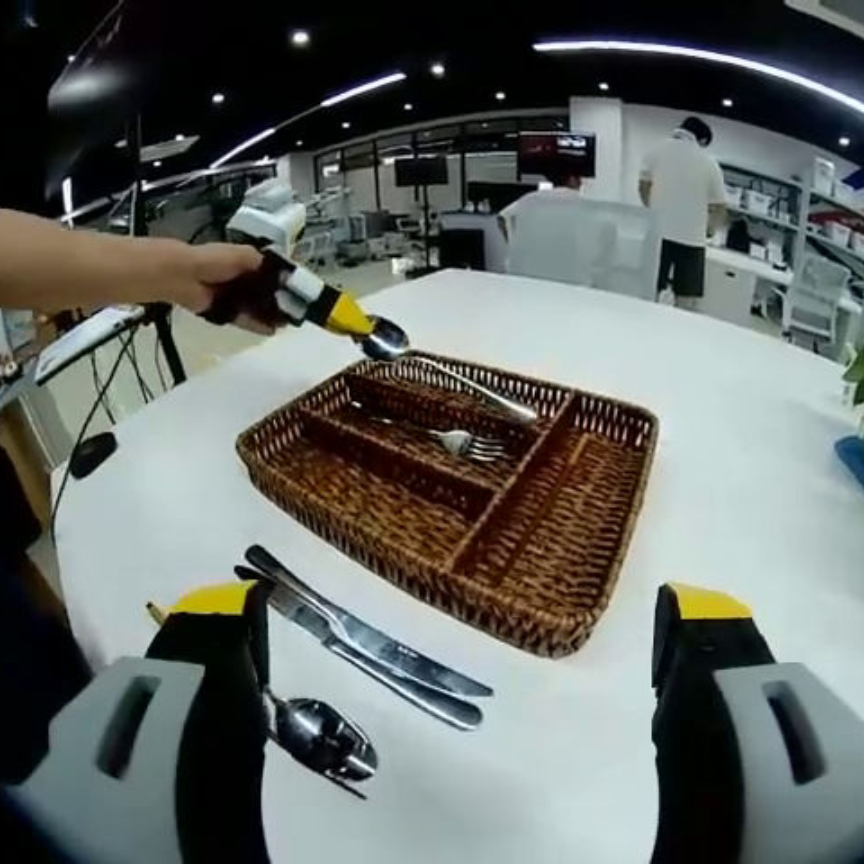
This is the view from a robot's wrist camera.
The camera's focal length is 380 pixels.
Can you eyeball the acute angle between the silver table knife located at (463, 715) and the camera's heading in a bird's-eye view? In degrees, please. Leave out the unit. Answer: 55
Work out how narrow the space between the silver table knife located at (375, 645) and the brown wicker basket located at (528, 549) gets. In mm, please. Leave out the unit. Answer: 31
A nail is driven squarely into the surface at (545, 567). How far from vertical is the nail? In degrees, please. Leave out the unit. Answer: 1
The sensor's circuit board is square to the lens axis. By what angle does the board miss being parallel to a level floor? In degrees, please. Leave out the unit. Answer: 55
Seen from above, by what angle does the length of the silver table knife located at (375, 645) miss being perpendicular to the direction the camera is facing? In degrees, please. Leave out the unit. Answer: 33
